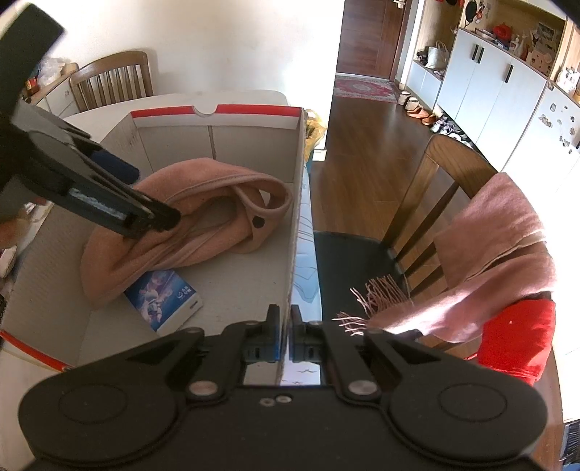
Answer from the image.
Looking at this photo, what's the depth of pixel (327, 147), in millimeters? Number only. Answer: 1644
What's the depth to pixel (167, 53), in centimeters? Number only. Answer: 88.7
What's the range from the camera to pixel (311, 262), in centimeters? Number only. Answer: 28.3
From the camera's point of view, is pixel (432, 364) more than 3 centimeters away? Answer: Yes
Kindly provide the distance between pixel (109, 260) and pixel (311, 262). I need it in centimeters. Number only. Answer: 19.8
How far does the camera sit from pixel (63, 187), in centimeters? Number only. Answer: 9.8
